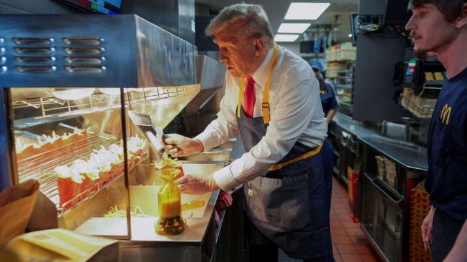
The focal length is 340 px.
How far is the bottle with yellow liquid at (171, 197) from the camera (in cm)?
116.4
